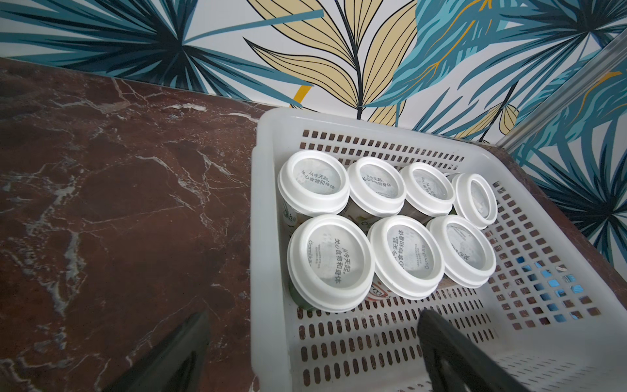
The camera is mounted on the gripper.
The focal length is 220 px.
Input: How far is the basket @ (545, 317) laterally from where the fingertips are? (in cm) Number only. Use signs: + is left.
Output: -27.0
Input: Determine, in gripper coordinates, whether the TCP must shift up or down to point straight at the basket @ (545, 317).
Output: down
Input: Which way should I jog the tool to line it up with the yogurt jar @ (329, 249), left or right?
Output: right
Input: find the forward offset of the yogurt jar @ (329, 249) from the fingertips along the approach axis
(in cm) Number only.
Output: 8.2
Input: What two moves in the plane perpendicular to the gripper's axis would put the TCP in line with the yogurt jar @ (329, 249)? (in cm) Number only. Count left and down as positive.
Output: (-1.4, 3.3)
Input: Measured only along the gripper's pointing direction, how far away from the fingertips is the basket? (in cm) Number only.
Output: 10.4
